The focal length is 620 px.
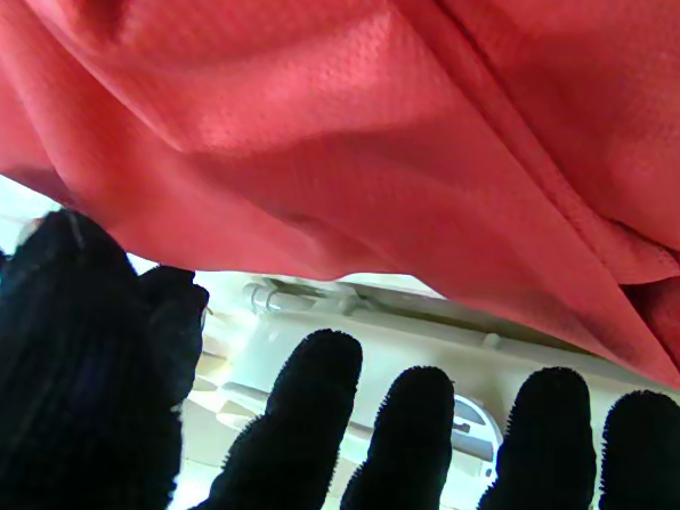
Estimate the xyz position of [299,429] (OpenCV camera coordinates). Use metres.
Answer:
(-0.008, 0.035, 0.124)

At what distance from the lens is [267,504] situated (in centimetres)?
10.9

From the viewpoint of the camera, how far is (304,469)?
0.118 meters

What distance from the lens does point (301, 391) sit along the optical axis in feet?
0.431

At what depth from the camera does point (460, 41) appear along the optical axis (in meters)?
0.101

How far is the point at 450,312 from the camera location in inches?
10.12

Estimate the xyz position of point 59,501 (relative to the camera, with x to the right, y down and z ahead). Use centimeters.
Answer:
(-2.6, 2.3, 5.5)

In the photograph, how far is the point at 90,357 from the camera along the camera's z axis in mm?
63

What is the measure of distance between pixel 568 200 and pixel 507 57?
0.102ft

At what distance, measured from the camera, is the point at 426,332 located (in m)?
0.245

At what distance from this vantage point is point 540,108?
11.1cm

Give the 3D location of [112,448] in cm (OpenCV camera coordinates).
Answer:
(-2.3, 1.9, 6.0)

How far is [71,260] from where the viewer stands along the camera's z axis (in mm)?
71
